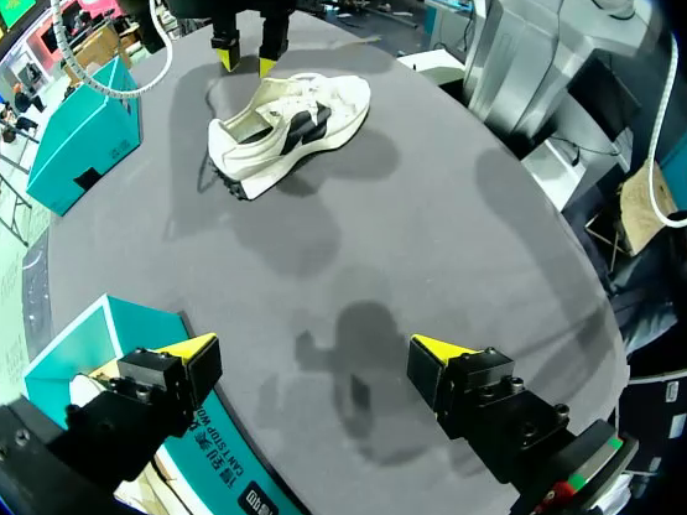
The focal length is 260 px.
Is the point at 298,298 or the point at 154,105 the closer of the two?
the point at 298,298

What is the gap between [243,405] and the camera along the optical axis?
0.890 feet

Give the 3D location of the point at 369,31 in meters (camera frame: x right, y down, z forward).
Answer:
(0.292, -2.128, 1.789)

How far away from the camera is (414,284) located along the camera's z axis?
0.322 meters

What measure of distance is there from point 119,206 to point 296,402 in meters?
0.463

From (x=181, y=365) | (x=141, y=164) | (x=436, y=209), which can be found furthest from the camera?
(x=141, y=164)

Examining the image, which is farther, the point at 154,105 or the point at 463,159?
the point at 154,105

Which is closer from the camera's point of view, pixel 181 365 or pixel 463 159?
pixel 181 365

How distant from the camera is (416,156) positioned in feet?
1.254

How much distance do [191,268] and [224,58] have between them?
27.6 centimetres

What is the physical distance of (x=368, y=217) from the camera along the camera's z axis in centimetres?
34.9

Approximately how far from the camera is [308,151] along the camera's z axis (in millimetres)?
362

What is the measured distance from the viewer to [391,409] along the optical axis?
0.901 ft

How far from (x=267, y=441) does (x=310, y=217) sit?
302 millimetres

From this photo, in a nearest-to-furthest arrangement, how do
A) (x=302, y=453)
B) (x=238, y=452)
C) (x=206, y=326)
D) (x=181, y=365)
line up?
(x=181, y=365), (x=238, y=452), (x=302, y=453), (x=206, y=326)

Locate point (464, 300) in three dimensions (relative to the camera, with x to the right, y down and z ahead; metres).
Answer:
(0.159, 0.057, 0.315)

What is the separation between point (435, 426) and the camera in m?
0.266

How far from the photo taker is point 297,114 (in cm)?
29.9

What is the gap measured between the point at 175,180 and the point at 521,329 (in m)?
0.598

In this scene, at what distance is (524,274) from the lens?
0.325 m

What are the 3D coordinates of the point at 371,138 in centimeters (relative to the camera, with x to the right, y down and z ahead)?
(4.8, -19.3, 39.3)

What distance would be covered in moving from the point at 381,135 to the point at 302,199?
0.573 ft

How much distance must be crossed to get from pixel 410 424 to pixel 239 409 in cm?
21.1
